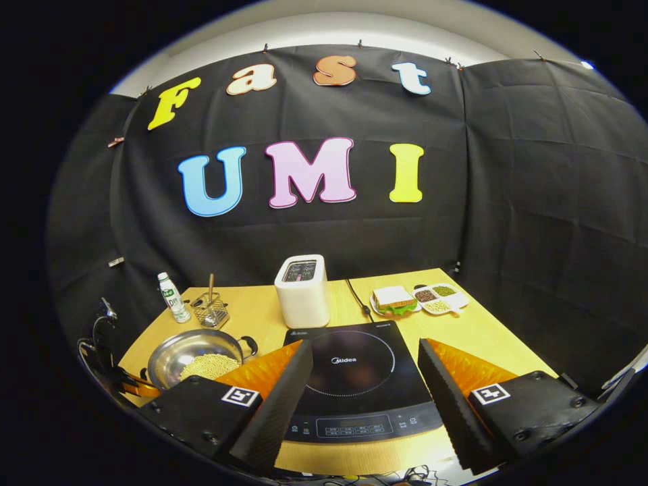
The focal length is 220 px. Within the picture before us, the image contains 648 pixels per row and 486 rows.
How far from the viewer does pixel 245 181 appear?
86.0cm

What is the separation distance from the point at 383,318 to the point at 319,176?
0.669 metres

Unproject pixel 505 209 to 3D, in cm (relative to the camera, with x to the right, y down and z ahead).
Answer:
(78.6, -18.0, 70.3)

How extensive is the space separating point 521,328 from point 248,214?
1.376 m

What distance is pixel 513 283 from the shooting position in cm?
67.9

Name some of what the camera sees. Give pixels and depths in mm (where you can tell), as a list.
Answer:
- induction cooktop (353,379): 318 mm
- worktop (471,335): 401 mm
- sandwich (394,300): 577 mm
- divided dish (439,300): 572 mm
- pot (196,354)

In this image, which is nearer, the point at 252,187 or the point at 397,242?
the point at 252,187

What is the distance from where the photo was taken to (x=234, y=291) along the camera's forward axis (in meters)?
0.871

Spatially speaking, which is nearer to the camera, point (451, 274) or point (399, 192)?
point (399, 192)

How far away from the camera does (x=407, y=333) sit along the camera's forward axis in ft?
1.574

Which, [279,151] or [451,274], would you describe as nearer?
[279,151]

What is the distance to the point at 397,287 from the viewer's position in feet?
2.162

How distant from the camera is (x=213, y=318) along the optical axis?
1.941 ft

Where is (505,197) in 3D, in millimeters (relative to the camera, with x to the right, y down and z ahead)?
(784, -243, 688)

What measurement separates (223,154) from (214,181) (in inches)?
5.60

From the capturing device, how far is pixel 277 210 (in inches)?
35.74

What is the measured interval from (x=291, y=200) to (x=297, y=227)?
0.428 feet

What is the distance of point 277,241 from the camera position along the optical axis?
3.101 feet
